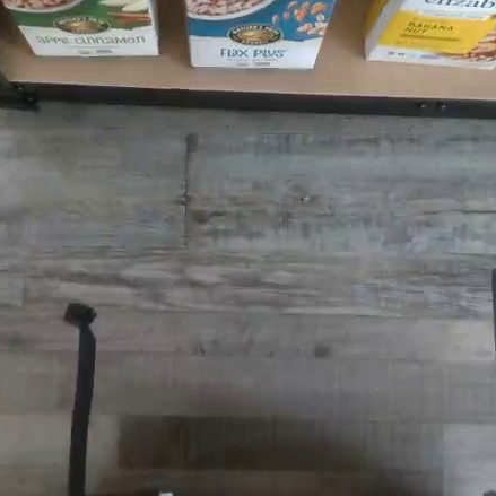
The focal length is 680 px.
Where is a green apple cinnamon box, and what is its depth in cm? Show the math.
Pixel: (85, 5)
Opposite edges: (5, 5), (154, 5)
Size in pixels = 154 − 5 = 149 px
True size ≈ 12.7 cm
Distance = focal length × true size ÷ size in pixels = 680 × 12.7 ÷ 149 = 58.0 cm
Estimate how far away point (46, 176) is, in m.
0.776
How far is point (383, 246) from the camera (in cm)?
76.1
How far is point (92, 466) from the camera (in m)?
0.744
